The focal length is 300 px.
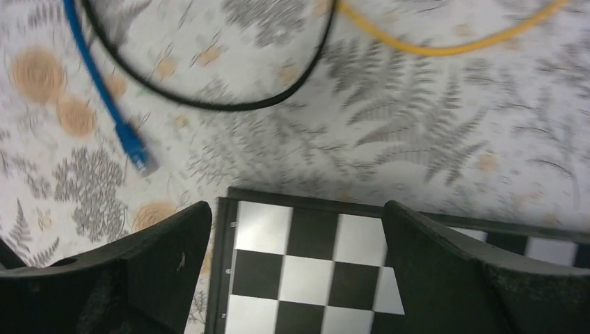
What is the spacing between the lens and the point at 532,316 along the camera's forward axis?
2.20 inches

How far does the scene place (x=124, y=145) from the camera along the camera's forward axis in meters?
0.232

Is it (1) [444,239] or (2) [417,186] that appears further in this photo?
(2) [417,186]

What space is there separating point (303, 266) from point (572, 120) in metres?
0.251

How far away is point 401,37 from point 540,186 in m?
0.173

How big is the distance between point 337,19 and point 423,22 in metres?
0.068

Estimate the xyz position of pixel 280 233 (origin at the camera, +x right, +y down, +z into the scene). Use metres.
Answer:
(-0.012, 0.045, 0.215)

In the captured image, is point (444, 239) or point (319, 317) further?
point (319, 317)

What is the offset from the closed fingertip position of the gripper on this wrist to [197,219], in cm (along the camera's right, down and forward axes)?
(-4.3, 0.3, -1.9)

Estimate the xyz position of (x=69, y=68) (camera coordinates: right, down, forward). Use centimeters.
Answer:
(-17.7, -7.9, 23.0)

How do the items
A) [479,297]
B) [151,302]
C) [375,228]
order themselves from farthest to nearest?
[375,228], [151,302], [479,297]

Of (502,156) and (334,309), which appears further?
(502,156)

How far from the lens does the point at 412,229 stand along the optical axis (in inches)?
4.40

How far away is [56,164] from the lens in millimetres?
240

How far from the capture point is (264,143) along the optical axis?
24.2 cm

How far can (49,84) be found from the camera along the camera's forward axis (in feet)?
0.759

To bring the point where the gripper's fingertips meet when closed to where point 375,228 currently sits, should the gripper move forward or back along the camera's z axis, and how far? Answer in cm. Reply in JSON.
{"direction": "forward", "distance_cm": 6.6}

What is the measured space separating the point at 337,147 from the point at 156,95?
14.9cm

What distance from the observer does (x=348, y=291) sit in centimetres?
22.2

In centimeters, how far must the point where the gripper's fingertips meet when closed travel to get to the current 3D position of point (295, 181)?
9.8

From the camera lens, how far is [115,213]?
0.246m

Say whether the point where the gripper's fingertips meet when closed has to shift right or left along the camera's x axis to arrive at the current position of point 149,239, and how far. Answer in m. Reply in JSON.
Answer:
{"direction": "left", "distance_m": 0.046}

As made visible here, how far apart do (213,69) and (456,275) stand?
216 mm

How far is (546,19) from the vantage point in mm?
235

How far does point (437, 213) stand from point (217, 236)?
0.181 m

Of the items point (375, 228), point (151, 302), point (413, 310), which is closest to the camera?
point (151, 302)

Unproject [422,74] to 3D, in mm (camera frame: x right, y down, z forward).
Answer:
(99, -77, 238)
